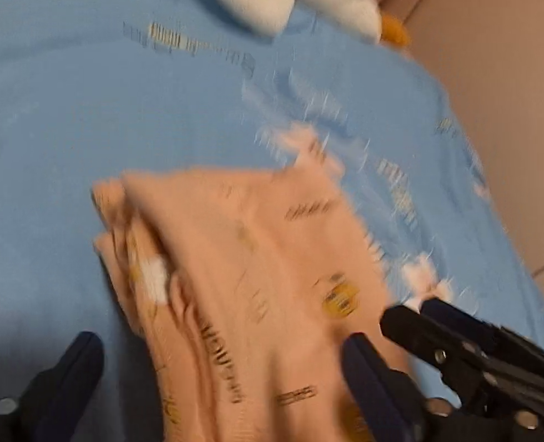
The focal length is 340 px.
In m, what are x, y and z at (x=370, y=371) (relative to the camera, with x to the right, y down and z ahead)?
(0.031, 0.044, 0.092)

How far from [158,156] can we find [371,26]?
60.0 centimetres

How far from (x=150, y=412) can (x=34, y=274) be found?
95 millimetres

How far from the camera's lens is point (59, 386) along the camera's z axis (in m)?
0.068

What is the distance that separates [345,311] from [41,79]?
291 mm

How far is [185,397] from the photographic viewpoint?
10.8 cm

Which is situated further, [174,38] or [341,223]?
[174,38]

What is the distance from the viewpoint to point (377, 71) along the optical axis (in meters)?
0.581

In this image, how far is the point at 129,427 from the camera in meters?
0.129

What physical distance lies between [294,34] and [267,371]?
52.7 centimetres

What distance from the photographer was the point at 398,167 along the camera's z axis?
0.455 m

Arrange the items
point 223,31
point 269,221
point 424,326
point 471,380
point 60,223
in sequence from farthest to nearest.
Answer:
point 223,31 → point 269,221 → point 60,223 → point 424,326 → point 471,380

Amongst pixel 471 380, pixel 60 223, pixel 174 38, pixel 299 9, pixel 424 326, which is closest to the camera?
pixel 471 380

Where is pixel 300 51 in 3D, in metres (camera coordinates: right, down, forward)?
(0.052, -0.271, 0.498)

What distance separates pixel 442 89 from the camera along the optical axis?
755 mm

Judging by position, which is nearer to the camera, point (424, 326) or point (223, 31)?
point (424, 326)

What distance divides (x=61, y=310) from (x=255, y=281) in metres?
0.100

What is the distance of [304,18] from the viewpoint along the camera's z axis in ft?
1.676

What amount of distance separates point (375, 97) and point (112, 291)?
0.515 m

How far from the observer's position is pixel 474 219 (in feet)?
1.814

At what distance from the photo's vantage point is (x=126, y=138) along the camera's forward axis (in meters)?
0.237

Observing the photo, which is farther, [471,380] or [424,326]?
[424,326]

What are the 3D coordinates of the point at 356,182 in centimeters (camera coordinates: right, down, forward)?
(9.5, -4.3, 37.5)
